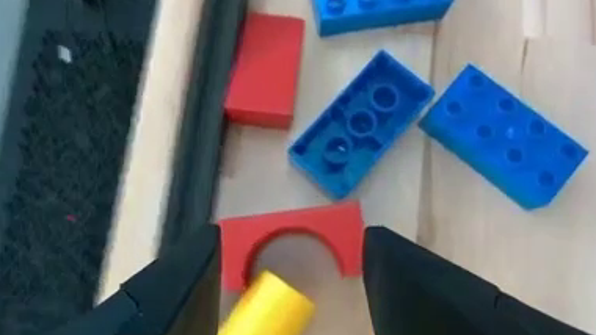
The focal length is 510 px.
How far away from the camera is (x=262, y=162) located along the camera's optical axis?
0.25m

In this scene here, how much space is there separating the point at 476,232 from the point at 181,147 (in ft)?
0.46

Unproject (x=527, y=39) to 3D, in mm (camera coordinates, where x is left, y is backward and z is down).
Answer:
(-113, -263, -64)

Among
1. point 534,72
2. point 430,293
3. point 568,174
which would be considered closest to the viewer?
point 430,293

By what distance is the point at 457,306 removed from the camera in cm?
7.1

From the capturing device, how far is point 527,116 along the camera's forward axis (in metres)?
0.23

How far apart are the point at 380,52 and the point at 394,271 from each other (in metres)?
0.16

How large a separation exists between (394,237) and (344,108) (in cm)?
14.3

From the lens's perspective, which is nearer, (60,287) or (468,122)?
(468,122)

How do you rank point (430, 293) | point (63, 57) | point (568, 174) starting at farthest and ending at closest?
point (63, 57) > point (568, 174) > point (430, 293)

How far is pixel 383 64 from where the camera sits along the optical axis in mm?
236

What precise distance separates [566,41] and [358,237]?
0.15 metres

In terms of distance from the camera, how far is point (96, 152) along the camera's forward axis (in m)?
0.52

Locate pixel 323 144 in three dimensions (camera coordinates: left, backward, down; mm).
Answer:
(-11, -227, -10)

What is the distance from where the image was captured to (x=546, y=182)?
9.00 inches

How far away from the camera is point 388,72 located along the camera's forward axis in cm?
23.7

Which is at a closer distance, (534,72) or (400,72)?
(400,72)

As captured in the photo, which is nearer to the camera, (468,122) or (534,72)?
(468,122)

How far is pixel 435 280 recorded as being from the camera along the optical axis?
0.08 meters

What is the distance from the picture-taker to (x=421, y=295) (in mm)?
79

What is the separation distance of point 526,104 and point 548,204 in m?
0.05

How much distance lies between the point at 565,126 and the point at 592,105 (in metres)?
0.02

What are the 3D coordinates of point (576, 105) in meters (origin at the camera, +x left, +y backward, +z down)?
(-0.133, -0.257, -0.030)
